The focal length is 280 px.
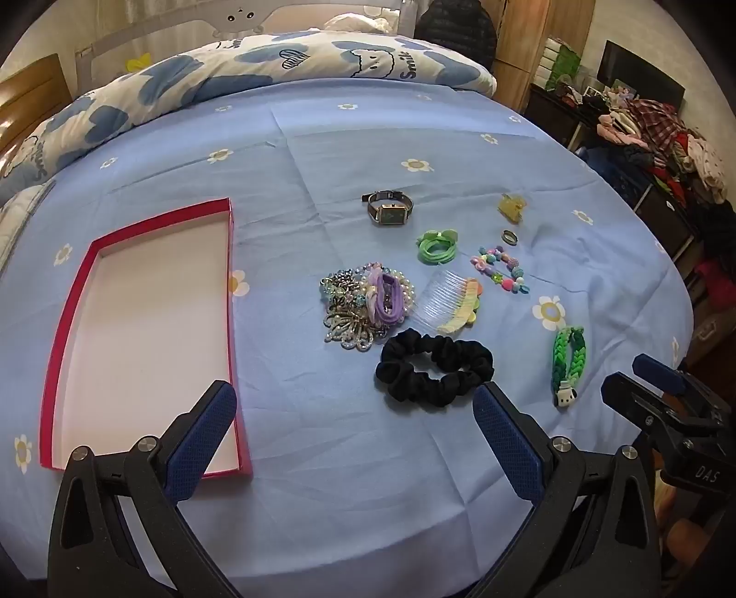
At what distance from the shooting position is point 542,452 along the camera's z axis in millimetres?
61

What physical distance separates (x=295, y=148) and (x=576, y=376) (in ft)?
1.638

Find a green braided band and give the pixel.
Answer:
(568, 364)

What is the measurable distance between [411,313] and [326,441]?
131mm

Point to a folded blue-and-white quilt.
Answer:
(230,69)

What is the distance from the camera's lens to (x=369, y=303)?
223 mm

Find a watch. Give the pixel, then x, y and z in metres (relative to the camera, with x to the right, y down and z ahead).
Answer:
(388, 209), at (0.039, -0.109, 0.316)

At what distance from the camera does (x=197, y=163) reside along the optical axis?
39.2 centimetres

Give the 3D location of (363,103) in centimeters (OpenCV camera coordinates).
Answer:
(2.0, -50.8, 59.5)

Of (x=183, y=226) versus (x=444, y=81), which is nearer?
(x=183, y=226)

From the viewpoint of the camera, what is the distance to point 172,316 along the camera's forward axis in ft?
0.750

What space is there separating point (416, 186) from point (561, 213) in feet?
0.920

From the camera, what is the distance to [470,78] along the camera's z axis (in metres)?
0.831

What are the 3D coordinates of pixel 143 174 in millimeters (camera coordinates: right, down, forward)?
(-393, -240, 378)

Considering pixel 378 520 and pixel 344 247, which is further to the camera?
pixel 344 247

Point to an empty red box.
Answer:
(73, 318)

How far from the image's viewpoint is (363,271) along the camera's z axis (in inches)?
10.65

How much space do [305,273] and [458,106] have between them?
81.8 centimetres

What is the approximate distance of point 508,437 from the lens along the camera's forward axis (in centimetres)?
7.8

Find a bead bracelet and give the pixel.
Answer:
(499, 274)

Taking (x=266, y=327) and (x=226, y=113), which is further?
(x=226, y=113)

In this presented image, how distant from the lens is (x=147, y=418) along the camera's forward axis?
0.553 feet

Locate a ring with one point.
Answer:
(511, 238)
